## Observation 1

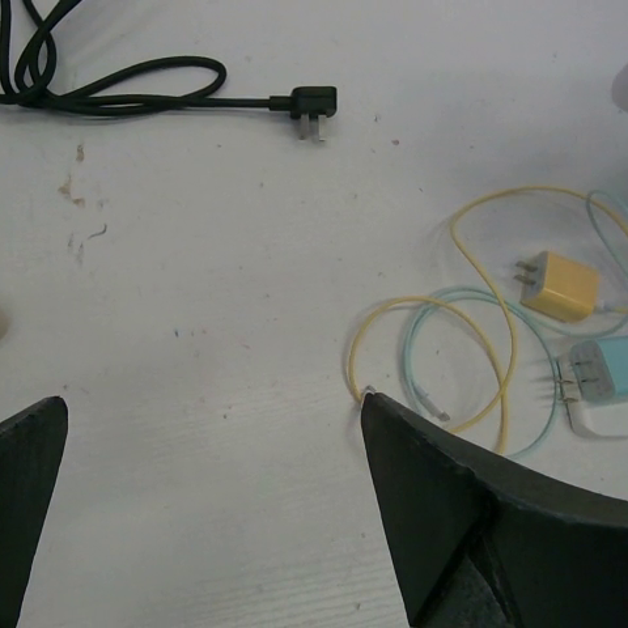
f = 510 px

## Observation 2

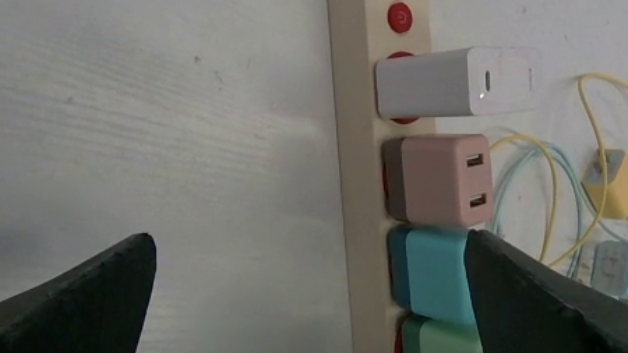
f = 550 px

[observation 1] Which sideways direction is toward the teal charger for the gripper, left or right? right
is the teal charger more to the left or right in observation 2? right
